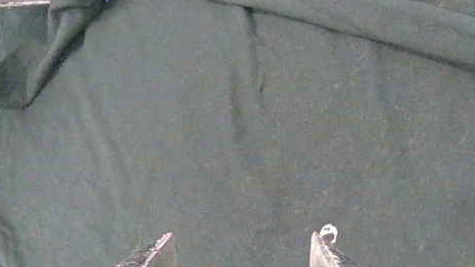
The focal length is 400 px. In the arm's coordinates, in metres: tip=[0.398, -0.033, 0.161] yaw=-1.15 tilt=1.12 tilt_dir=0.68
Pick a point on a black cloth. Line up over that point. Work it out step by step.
Black cloth: pixel (258, 99)
Going straight down, the gripper lands at: (348, 255)
Error right in the picture: about -0.070 m
Error up in the picture: about 0.128 m
Picture right, in the arm's axes = (cos(yaw), sin(yaw)) = (cos(-1.15), sin(-1.15)) = (0.408, -0.913)
Picture up, in the arm's axes = (-sin(yaw), cos(yaw)) = (0.913, 0.408)
Move = error right * picture right + error up * picture up = -0.070 * (0.408, -0.913) + 0.128 * (0.913, 0.408) = (0.088, 0.116) m
Target = tip + move = (0.398, -0.033) + (0.088, 0.116) = (0.486, 0.083) m
Distance to move = sqrt(0.088^2 + 0.116^2) = 0.146 m
Lined up before moving (within 0.02 m)? 0.146 >= 0.02, so no
